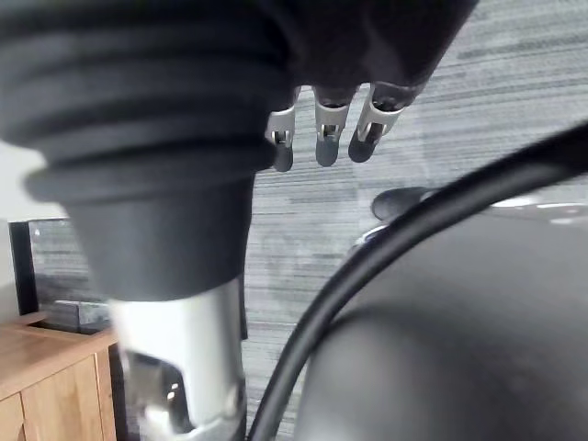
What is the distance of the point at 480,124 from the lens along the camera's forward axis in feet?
1.636

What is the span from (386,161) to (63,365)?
2.665ft

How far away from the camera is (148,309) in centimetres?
5.5

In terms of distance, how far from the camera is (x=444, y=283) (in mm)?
72

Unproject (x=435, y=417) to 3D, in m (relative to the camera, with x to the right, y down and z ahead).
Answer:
(0.025, 0.032, 0.047)

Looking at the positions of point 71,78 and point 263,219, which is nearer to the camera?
point 71,78

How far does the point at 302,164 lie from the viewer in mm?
593

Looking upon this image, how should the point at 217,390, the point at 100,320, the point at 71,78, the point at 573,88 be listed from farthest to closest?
the point at 100,320 → the point at 573,88 → the point at 217,390 → the point at 71,78

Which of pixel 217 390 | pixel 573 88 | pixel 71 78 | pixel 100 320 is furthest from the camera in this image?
pixel 100 320

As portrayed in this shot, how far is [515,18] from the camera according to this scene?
0.478 meters

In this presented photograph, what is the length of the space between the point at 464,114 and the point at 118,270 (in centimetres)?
61.7

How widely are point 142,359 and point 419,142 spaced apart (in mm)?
582

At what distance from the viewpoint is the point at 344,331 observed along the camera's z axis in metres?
0.068

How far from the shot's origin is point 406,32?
0.244 ft

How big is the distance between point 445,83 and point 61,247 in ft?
3.407

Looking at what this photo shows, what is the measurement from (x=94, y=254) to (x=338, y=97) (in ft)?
0.392

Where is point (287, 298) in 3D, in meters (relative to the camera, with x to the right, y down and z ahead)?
(0.000, 0.149, 0.611)

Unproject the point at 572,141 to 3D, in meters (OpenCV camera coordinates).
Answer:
(0.037, -0.011, 0.035)

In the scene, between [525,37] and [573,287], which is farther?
[525,37]

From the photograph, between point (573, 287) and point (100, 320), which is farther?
point (100, 320)

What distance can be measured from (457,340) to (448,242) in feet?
0.116

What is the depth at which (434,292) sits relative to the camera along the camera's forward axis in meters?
0.069

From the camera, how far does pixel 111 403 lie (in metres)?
0.723
